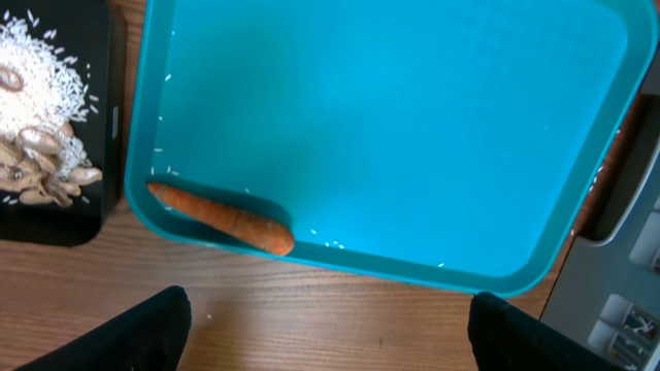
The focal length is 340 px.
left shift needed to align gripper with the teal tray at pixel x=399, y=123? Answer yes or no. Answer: no
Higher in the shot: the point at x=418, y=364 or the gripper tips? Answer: the gripper tips
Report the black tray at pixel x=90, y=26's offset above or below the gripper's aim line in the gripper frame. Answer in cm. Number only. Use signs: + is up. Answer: 7.1
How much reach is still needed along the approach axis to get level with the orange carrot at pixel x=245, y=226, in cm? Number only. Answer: 16.0
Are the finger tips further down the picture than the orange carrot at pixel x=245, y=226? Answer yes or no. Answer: yes
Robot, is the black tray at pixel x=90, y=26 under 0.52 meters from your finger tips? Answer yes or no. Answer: yes
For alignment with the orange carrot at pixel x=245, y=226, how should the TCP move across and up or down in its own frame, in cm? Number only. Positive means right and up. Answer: [-6.9, -7.7]
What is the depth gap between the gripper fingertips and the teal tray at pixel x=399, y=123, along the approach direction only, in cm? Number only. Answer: 21.8
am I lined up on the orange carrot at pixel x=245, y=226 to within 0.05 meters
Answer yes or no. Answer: no
